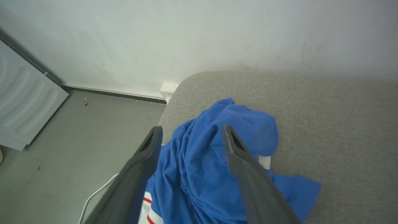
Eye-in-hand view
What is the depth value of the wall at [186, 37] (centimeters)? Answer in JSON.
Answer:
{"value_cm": 49.2}
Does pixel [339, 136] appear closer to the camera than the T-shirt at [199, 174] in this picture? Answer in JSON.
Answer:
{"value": false}
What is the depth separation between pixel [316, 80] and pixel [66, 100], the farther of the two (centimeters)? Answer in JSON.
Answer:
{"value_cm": 86.5}
